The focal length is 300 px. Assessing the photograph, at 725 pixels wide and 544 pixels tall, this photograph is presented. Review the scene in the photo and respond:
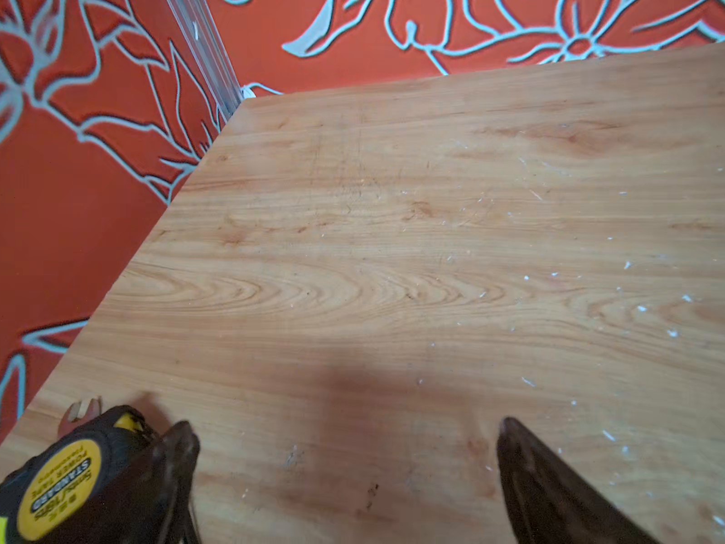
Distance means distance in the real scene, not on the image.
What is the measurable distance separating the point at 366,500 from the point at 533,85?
42.7 centimetres

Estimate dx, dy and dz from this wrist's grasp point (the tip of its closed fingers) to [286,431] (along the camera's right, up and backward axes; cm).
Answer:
(-4.0, -4.4, -9.3)

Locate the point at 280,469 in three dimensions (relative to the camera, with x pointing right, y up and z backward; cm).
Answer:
(-4.9, -10.7, -17.8)

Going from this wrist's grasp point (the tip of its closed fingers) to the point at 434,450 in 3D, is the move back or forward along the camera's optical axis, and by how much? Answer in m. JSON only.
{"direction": "forward", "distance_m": 0.079}

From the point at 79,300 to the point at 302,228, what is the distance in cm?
24.3

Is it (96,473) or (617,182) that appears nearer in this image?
(96,473)

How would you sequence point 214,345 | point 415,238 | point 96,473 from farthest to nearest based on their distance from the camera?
point 415,238 → point 214,345 → point 96,473

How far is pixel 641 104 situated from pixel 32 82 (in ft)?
1.890

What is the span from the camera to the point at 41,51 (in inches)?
9.88

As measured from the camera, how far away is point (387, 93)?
1.343 feet

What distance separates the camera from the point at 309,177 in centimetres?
33.2

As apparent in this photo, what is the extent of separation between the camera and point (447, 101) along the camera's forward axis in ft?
1.230

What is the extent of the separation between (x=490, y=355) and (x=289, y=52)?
475mm

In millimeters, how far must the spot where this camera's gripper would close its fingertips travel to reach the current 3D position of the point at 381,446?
96

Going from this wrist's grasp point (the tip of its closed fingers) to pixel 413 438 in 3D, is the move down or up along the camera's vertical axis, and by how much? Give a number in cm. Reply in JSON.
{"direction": "down", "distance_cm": 4.0}

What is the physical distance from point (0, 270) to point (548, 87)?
56.5cm

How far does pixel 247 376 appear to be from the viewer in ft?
0.696

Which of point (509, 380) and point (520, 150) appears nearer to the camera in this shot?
point (509, 380)

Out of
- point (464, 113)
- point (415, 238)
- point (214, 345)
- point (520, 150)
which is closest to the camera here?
point (214, 345)

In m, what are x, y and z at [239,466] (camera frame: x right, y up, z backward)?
(-0.074, -0.108, -0.181)

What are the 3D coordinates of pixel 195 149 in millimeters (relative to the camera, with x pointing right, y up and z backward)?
(-258, 176, -445)

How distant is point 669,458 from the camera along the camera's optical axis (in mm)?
161

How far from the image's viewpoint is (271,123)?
16.34 inches

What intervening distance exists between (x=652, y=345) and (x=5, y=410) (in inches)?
18.91

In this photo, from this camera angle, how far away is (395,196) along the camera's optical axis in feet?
0.965

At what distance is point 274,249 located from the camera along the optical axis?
27.9cm

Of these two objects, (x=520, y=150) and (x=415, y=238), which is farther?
(x=520, y=150)
